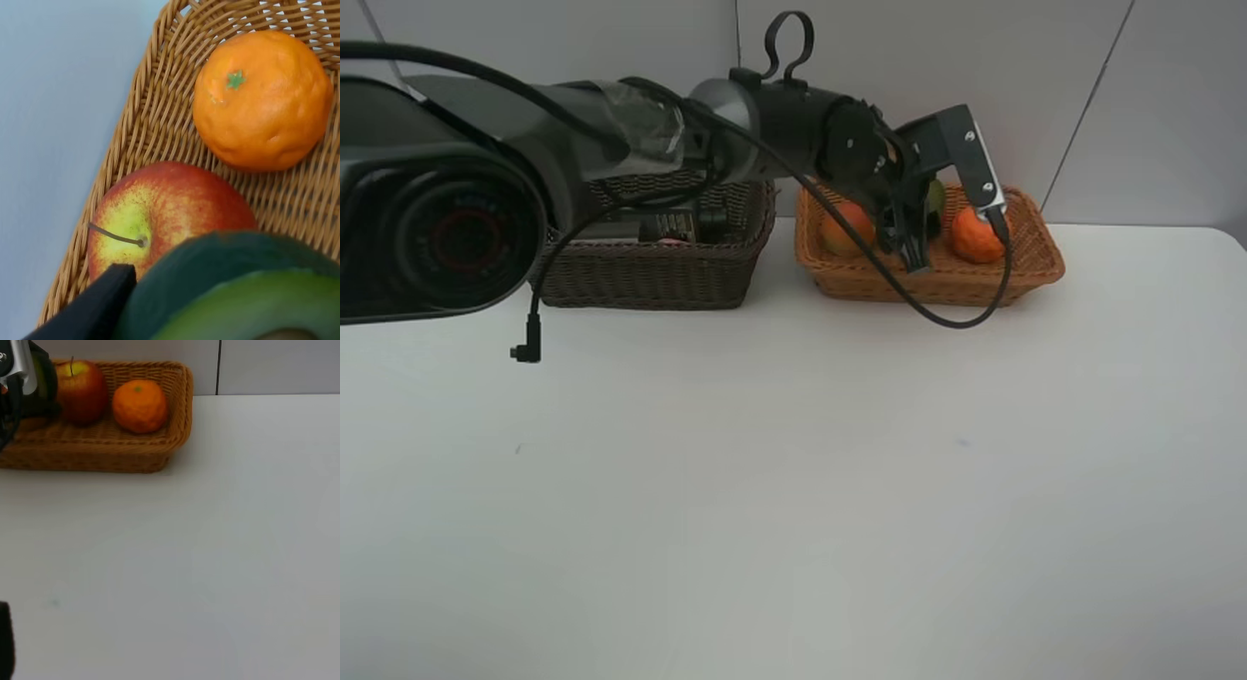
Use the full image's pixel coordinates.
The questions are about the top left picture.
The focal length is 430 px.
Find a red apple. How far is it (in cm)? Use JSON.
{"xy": [162, 213], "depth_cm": 17.0}
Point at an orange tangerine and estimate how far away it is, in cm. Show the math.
Position in the image: (262, 99)
Edge pixels: (246, 170), (277, 31)
Apparent size = sqrt((277 - 246)**2 + (170 - 31)**2) = 142 px
Real size ~ 6.4 cm
Distance from the camera = focal length * real size / apparent size = 430 * 6.4 / 142 = 19.4 cm
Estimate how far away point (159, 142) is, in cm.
23.6
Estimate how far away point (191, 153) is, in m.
0.245
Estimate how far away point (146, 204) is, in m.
0.178
